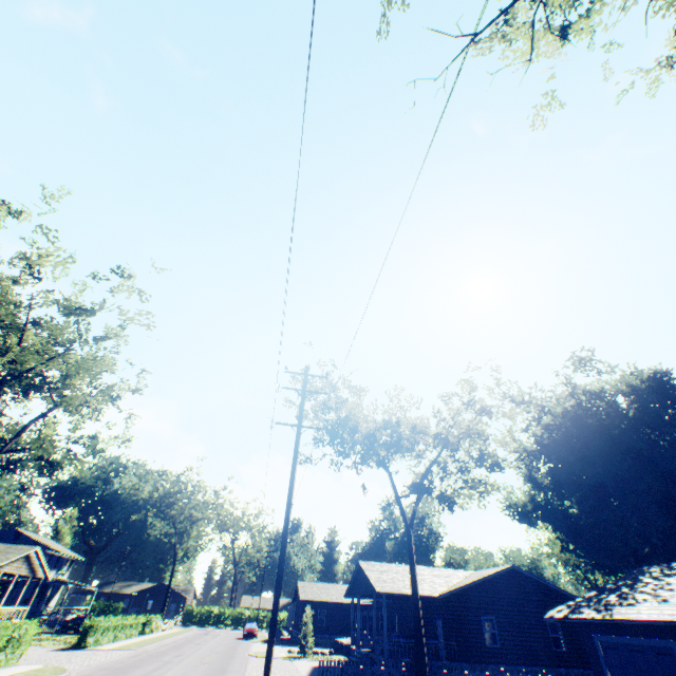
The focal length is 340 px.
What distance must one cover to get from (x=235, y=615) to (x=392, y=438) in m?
67.3

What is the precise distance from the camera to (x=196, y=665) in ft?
72.3

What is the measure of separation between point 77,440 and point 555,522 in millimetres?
42438

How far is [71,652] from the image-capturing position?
2427 cm

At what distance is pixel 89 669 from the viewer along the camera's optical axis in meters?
18.8

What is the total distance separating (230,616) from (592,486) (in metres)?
70.4

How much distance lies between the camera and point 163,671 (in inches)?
771

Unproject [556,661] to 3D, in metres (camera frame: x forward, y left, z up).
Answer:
(23.00, -14.84, -22.03)

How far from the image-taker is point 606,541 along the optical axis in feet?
102

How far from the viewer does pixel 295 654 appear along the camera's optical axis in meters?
31.8

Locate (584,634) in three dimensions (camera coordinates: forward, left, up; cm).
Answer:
(1402, -1023, -1229)

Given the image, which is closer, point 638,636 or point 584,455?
point 638,636

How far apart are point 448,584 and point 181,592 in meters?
74.7

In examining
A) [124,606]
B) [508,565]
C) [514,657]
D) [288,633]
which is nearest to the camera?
[514,657]

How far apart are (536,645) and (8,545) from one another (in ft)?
151

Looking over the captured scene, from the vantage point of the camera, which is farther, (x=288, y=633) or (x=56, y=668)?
(x=288, y=633)

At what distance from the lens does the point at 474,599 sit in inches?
958

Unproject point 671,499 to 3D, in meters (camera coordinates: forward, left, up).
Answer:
(33.16, -32.69, -15.80)

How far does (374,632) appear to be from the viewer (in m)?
24.1

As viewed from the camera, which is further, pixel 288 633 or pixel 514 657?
pixel 288 633

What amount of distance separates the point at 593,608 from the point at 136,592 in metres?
90.3

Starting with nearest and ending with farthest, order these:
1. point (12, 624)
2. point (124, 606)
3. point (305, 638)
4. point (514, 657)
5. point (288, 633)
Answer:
point (12, 624) → point (514, 657) → point (305, 638) → point (288, 633) → point (124, 606)

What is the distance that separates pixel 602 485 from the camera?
3375 cm
